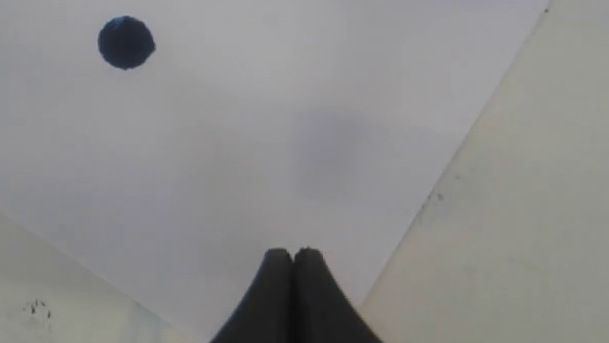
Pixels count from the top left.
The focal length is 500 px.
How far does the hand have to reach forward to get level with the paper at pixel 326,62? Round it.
Approximately 5 centimetres

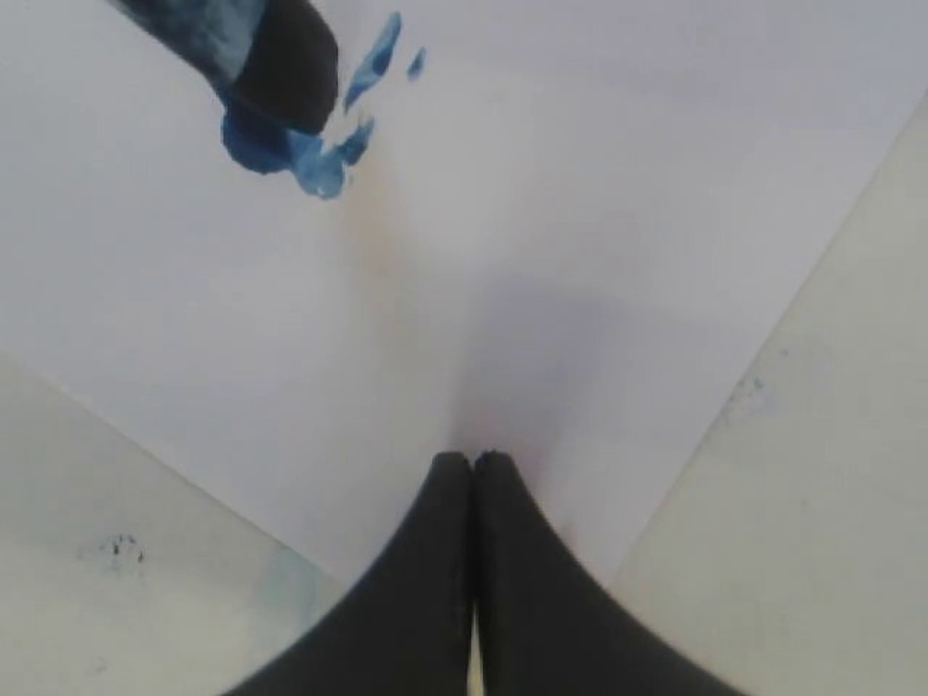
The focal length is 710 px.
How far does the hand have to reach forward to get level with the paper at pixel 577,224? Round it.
Approximately 3 centimetres

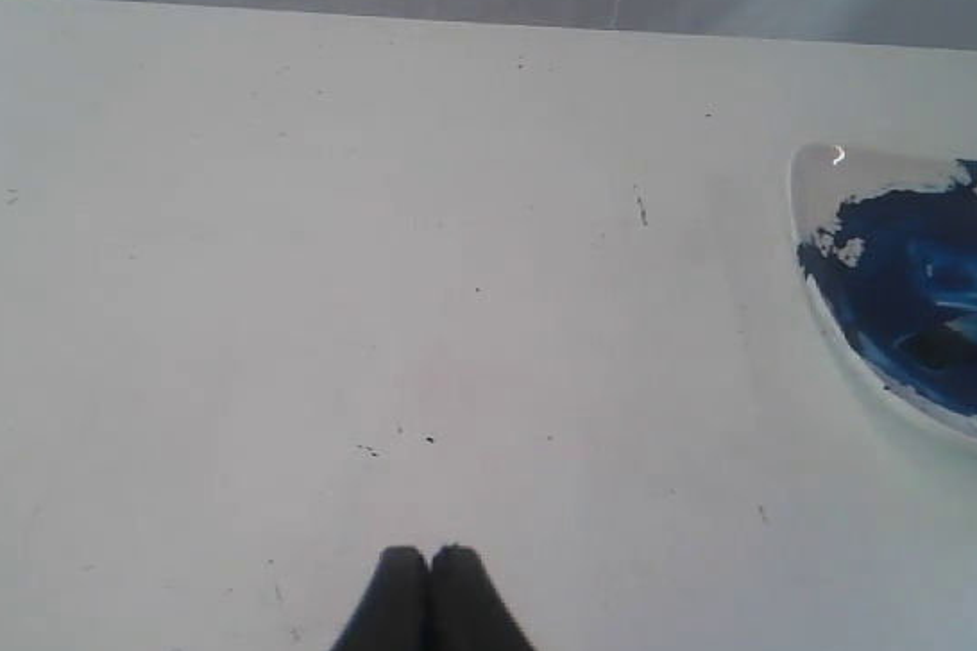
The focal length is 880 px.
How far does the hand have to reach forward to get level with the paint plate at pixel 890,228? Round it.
Approximately 33 centimetres

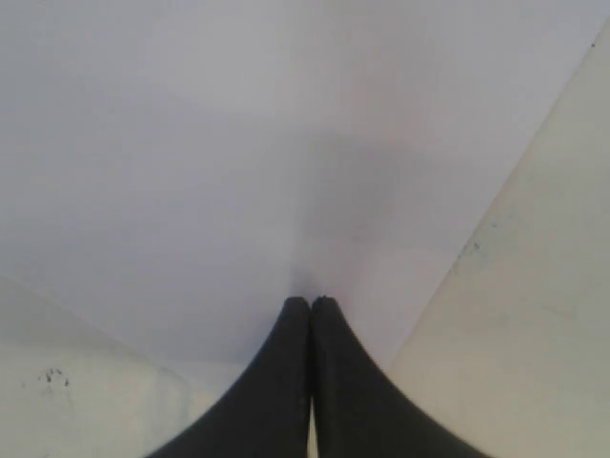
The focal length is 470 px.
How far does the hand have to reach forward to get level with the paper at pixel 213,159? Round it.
Approximately 2 centimetres

